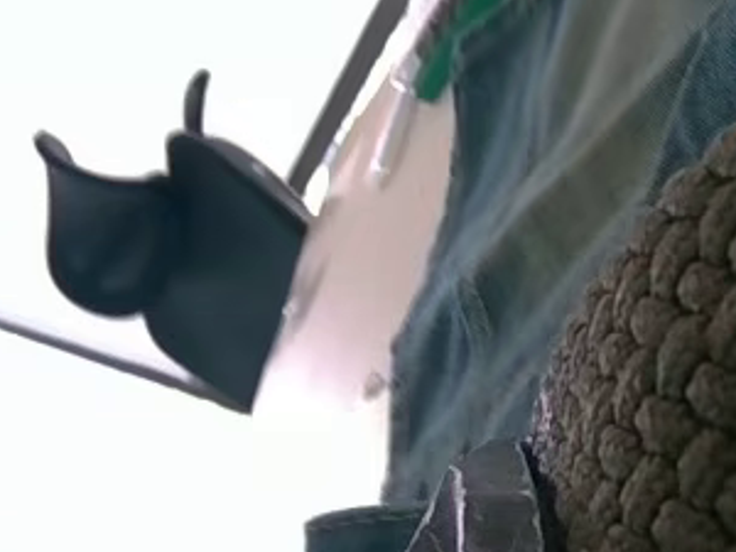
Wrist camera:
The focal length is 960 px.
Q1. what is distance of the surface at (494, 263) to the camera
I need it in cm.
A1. 31.8 centimetres

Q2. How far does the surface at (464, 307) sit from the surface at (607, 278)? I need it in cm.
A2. 25.2 centimetres

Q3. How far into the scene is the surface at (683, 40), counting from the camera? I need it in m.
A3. 0.256 metres

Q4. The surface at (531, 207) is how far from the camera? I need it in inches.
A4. 12.4 inches

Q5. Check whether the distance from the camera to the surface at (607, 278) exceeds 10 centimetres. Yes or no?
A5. no

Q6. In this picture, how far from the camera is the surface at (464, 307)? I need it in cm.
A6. 32.6 centimetres

